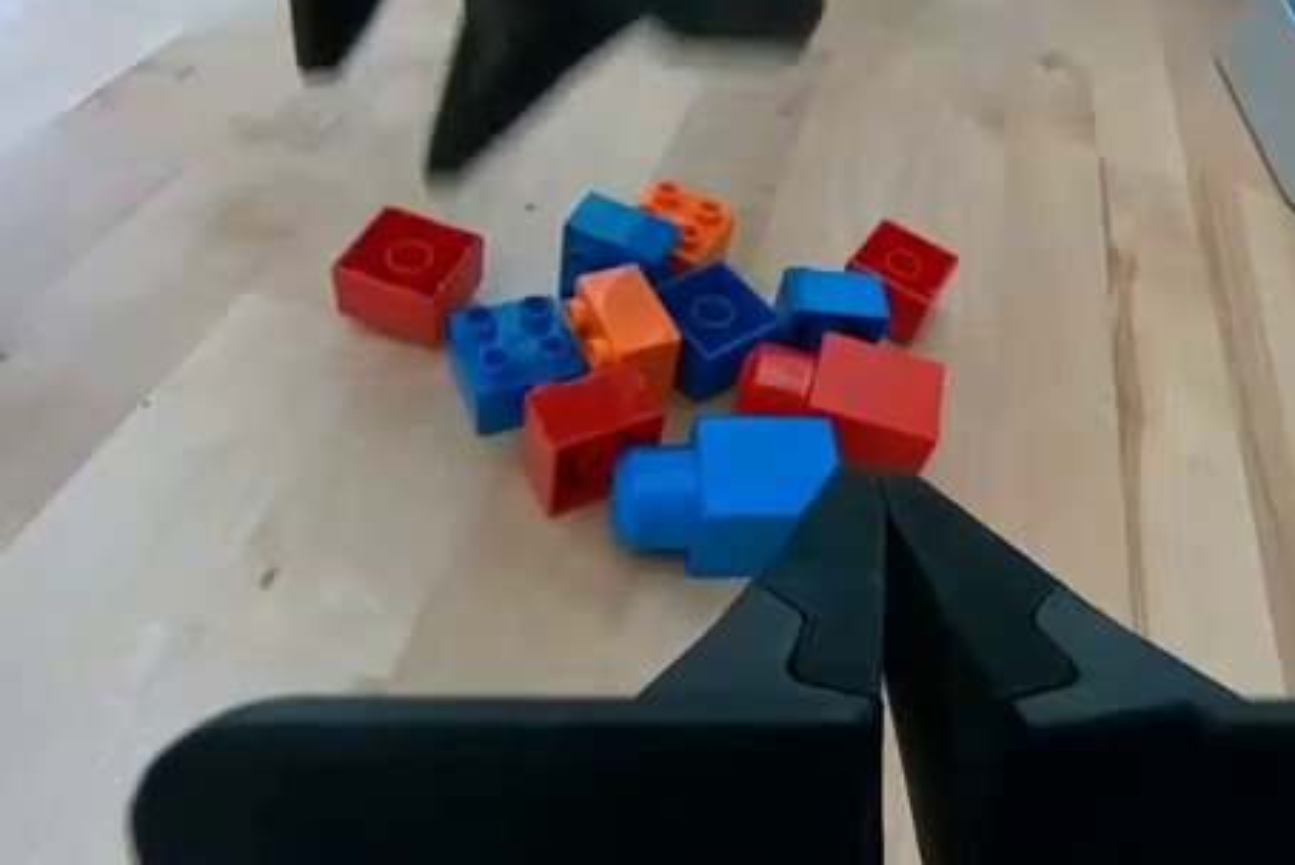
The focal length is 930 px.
Q1. What would you say the width of the red block near (412, 264) is in cm? Reply in plain English.
A1. A grasp on the red block near (412, 264) requires a jaw opening of about 4 cm.

